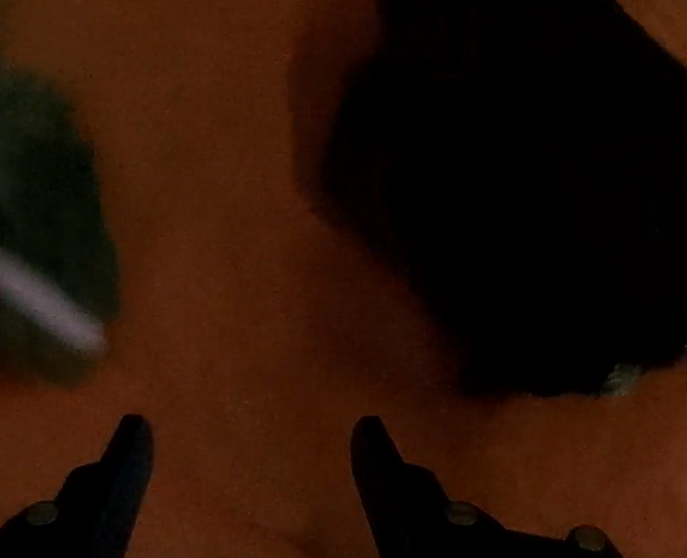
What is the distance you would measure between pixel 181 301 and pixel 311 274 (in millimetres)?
85

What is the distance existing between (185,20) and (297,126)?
120 millimetres

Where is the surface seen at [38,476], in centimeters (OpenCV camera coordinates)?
(-21.1, 14.2, 25.2)

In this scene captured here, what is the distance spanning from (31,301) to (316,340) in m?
0.180

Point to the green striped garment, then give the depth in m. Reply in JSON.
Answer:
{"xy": [8, 215], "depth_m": 0.214}

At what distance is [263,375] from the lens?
289 mm

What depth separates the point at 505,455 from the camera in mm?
316

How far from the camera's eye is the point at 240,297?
0.287 meters

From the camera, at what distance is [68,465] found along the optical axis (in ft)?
0.847

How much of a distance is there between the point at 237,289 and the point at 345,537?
0.632 feet

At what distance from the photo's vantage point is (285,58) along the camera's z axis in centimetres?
29.8

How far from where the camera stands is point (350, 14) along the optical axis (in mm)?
308

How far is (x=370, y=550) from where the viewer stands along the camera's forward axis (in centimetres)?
29.7

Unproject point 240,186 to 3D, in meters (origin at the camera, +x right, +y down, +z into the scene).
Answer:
(-0.065, -0.060, 0.289)

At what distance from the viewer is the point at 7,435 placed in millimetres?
249
